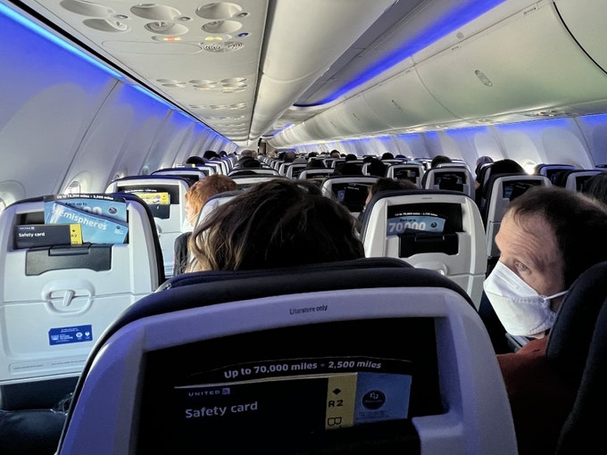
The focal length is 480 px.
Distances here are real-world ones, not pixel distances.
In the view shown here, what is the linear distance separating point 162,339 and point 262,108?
418 inches

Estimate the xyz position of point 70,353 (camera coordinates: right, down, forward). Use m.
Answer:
(-1.29, 0.70, 2.73)

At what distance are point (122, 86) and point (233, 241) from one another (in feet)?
22.1

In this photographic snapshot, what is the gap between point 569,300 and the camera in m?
1.05

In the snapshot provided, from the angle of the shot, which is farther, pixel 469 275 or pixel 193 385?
pixel 469 275

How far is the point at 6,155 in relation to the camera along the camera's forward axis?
4.39m

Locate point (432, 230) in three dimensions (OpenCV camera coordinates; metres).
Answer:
(0.86, 0.02, 3.21)

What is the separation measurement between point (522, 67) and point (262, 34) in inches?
124

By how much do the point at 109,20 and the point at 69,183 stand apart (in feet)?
12.0

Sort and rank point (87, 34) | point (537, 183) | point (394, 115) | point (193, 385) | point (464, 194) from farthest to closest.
point (394, 115), point (537, 183), point (87, 34), point (464, 194), point (193, 385)

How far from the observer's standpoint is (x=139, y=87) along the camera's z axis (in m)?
7.80

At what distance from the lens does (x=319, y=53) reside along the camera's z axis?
464 cm

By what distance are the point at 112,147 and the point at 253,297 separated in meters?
8.27

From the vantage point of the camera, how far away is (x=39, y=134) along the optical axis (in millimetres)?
4975

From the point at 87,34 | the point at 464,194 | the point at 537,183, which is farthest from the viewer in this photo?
the point at 537,183

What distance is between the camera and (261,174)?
7.55 m

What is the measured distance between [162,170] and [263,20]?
5093 millimetres

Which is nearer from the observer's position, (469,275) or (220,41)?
(469,275)

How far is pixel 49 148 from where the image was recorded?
5.37 metres

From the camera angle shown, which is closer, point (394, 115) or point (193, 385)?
point (193, 385)

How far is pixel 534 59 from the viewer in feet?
16.8

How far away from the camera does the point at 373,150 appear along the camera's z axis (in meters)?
25.4

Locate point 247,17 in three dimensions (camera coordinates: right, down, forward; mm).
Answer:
(-394, -1490, 3438)
